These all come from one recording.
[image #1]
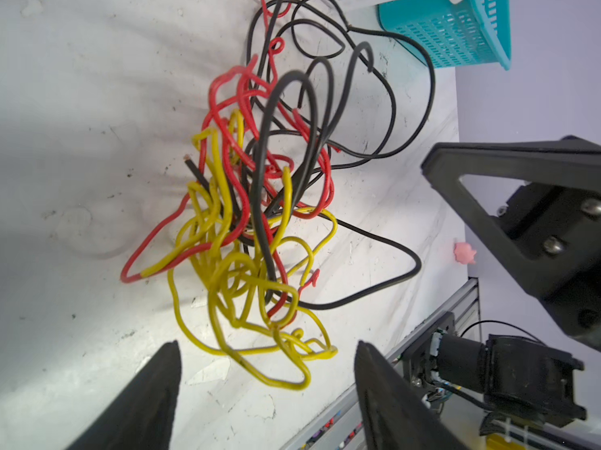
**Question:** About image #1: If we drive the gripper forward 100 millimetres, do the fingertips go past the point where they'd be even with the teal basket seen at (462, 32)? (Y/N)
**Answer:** N.

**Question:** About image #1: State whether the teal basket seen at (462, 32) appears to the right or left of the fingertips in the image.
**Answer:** Right.

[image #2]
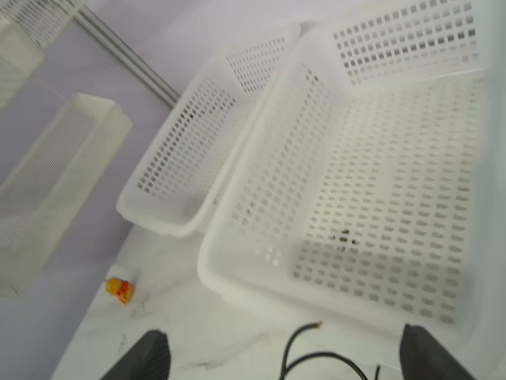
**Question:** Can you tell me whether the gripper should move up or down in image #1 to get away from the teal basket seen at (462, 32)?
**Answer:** Down.

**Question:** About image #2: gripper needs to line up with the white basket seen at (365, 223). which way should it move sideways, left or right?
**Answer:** Right.

